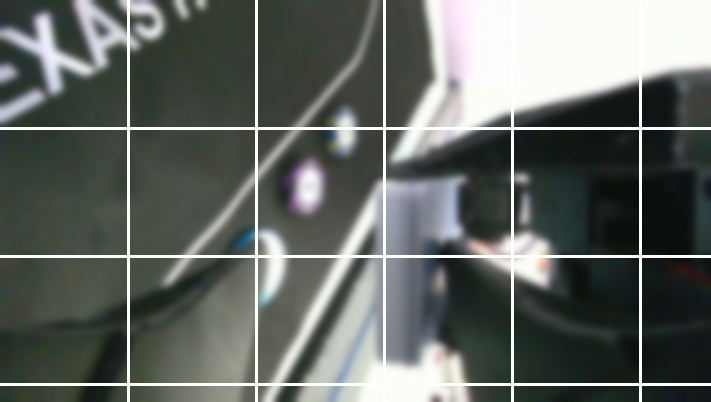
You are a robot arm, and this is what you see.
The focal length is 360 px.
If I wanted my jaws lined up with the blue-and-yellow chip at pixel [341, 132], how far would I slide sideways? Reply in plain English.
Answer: Best guess: 1.1 centimetres left.
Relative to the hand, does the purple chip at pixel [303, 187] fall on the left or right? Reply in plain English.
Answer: Confirmed: left.
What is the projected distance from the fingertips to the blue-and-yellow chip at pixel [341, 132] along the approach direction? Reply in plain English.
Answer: Around 15.6 centimetres to go.
